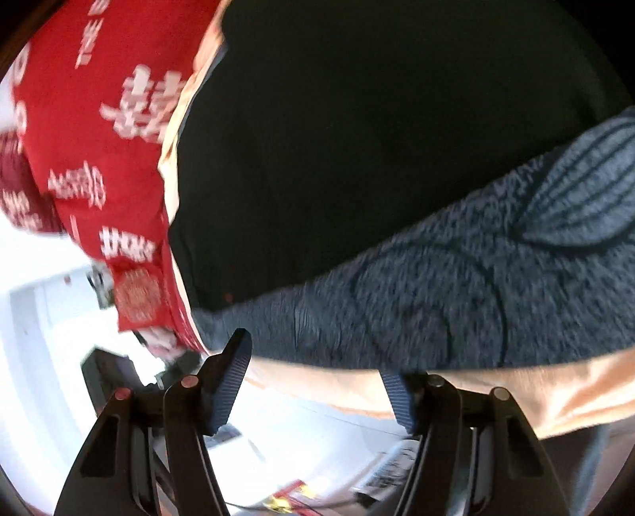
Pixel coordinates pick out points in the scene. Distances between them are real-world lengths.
<question>need distance point x=370, y=455 to point x=123, y=276
Answer in a sentence.</question>
<answer>I get 1.647 m.</answer>
<question>Quick one: point x=123, y=276 nearer the lens than point x=370, y=455?</question>
<answer>Nope</answer>
<question>Which one is deeper in the image, point x=368, y=401 or point x=456, y=430? Tell me briefly.</question>
<answer>Farther: point x=368, y=401</answer>
<question>Tell me by how much point x=125, y=302 is farther from the camera than point x=206, y=102. Tell me briefly.</question>
<answer>About 0.923 m further away.</answer>
